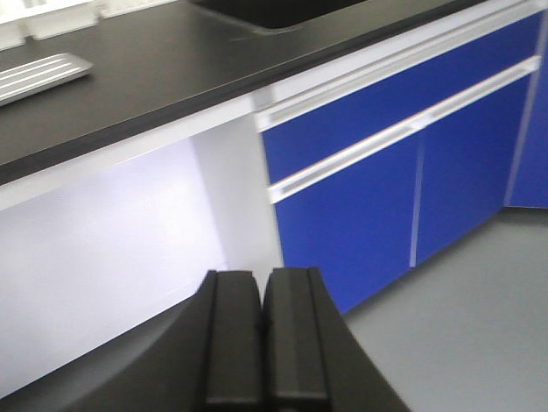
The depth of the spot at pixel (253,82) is 62.2 centimetres.
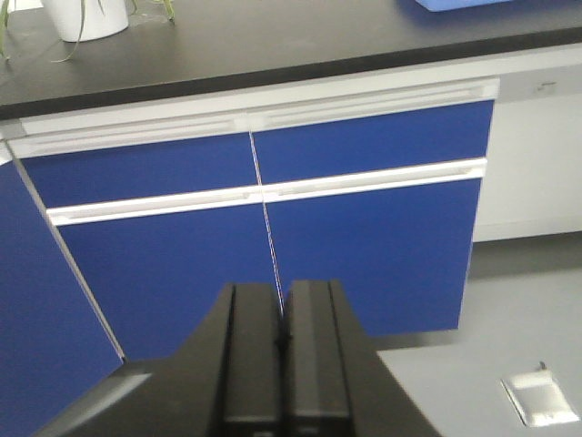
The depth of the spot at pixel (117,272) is 89.1 centimetres.
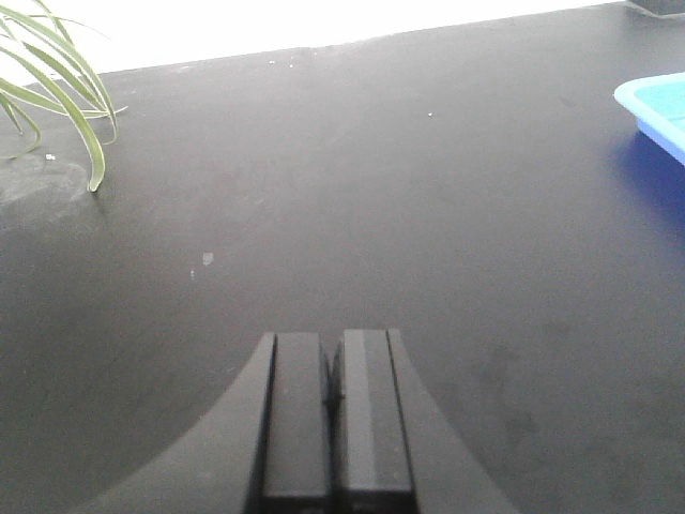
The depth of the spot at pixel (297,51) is 74.5 centimetres.
